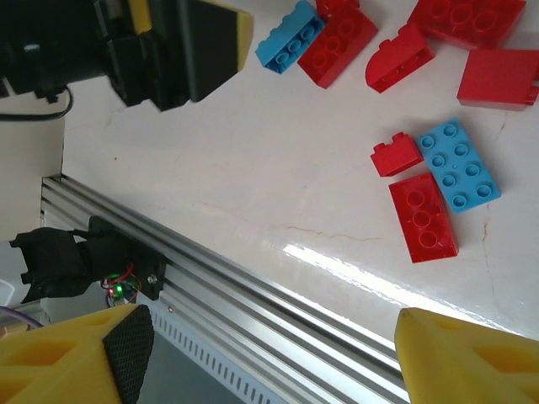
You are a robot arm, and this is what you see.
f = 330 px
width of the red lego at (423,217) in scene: 3.3 cm
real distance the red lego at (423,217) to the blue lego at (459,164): 4.5 cm
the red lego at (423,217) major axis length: 6.3 cm
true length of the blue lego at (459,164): 6.2 cm
